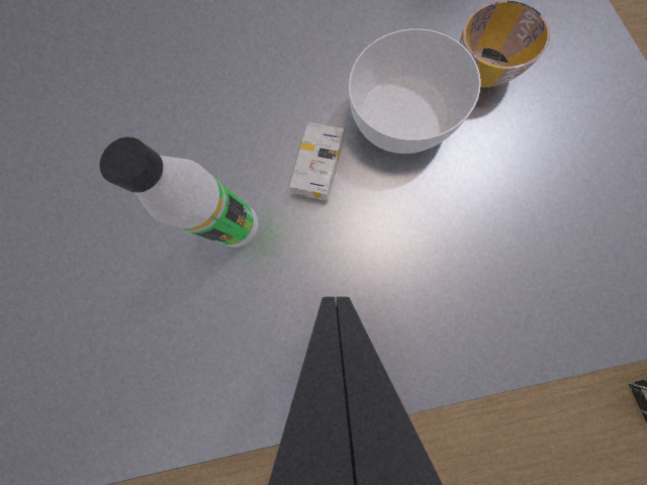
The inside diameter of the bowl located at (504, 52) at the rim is 7.8 cm.
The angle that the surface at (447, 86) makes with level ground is 62 degrees.
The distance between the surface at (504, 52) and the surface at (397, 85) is 12.8 cm.
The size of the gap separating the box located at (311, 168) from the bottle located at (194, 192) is 4.9 cm.
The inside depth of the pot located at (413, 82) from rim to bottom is 4.6 cm.
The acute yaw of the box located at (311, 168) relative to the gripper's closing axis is 76 degrees.
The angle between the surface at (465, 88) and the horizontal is 78 degrees.
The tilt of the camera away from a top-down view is 12 degrees.
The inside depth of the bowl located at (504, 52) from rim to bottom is 3.9 cm.
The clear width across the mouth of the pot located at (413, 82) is 12.4 cm.
